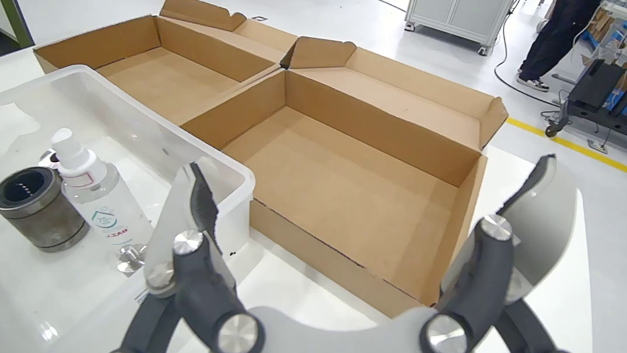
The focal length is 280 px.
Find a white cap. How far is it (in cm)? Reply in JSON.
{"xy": [80, 168], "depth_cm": 19.7}
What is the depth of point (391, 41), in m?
2.49
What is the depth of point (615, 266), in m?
1.01
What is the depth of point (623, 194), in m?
1.35
